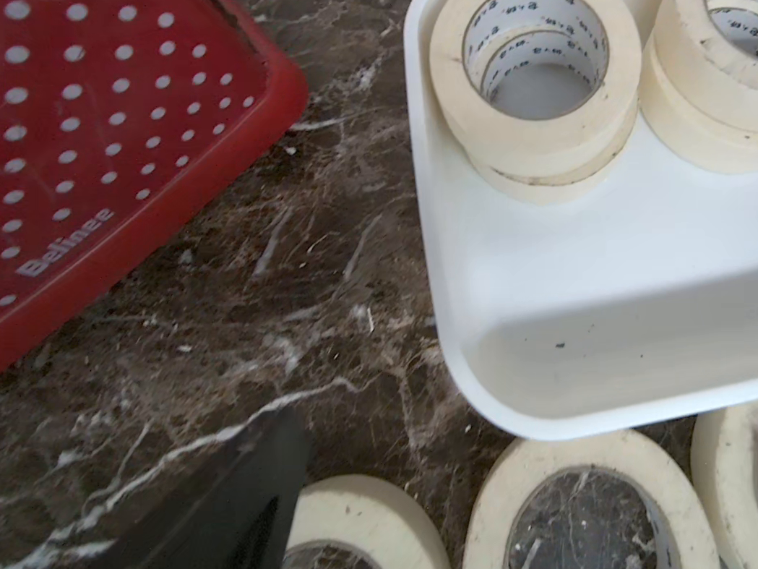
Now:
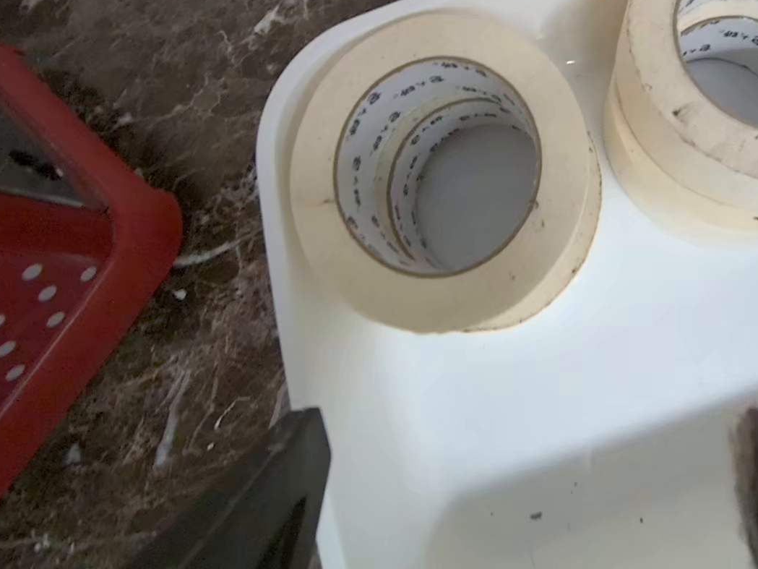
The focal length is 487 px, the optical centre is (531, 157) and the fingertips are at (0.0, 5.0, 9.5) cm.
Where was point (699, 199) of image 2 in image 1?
[707, 120]
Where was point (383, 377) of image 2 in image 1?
[462, 217]
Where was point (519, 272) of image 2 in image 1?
[588, 124]
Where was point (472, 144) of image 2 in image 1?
[536, 74]
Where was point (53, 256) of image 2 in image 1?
[235, 74]
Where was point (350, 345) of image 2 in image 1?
[447, 177]
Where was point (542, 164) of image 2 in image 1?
[609, 61]
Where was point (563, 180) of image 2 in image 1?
[623, 71]
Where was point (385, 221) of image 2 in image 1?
[482, 95]
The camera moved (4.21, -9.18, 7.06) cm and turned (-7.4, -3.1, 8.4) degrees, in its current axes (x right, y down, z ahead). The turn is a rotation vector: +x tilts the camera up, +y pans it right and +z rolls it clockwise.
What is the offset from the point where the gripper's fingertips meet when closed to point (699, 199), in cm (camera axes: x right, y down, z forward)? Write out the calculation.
Same point in image 1: (707, 120)
Lens distortion: small
Without the rotation = (707, 120) rotated by (7.4, 3.1, -8.4) degrees = (729, 26)
Shift in y = 26 − 199 = -173 px
Pixels from centre = 26 − 157 = -131 px
Depth = (focal length × move down − pixels from centre × move ahead) ÷ shift = (487 × (-9.18) − (-131) × 7.06) ÷ (-173) = (-4470.66 − (-924.86)) ÷ (-173) = -3545.8 ÷ (-173) = 20.5 cm
Right of the camera = (x − centre x) × depth ÷ focal length = (699 − 531) × 20.5 ÷ 487 = 7.1 cm
Down from the camera = (y − centre y) × depth ÷ focal length = (199 − 157) × 20.5 ÷ 487 = 1.8 cm
Offset = (right, down, depth) − fingertips = (7.1, 1.8, 20.5) − (0.0, 5.0, 9.5) = (7.1, -3.2, 11.0) cm
Between the fingers? no
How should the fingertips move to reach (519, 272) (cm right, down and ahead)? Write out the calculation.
Same point in image 1: (588, 124)
Lens distortion: small
Without the rotation = (588, 124) rotated by (7.4, 3.1, -8.4) degrees = (606, 49)
Shift in y = 49 − 272 = -223 px
Pixels from centre = 49 − 157 = -108 px
Depth = (focal length × move down − pixels from centre × move ahead) ÷ shift = (487 × (-9.18) − (-108) × 7.06) ÷ (-223) = (-4470.66 − (-762.48)) ÷ (-223) = -3708.18 ÷ (-223) = 16.6 cm
Right of the camera ≈ -0.4 cm
Down from the camera ≈ 3.6 cm
Offset = (right, down, depth) − fingertips = (-0.4, 3.6, 16.6) − (0.0, 5.0, 9.5) = (-0.4, -1.4, 7.1) cm
Between the fingers? no
